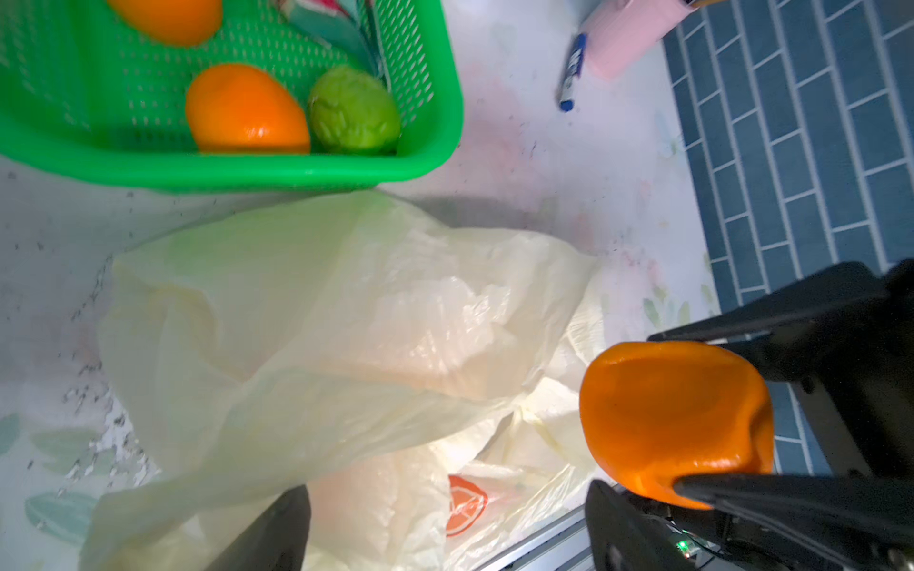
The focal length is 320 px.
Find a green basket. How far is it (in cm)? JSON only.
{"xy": [93, 84], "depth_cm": 22.0}
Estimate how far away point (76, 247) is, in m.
0.21
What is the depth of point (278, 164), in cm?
17.8
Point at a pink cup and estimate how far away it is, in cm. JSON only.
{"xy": [626, 24], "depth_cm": 42.9}
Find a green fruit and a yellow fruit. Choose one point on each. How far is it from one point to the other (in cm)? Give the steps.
Green fruit: pixel (350, 102), depth ≈ 23.3 cm
Yellow fruit: pixel (243, 112), depth ≈ 20.2 cm
Gap in the image plane ≈ 6.4 cm
Depth gap = 23.3 − 20.2 = 3.1 cm
Total distance = √(gap in the image plane² + depth gap²) = √(6.4² + 3.1²) = 7.1 cm
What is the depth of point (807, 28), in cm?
48.8
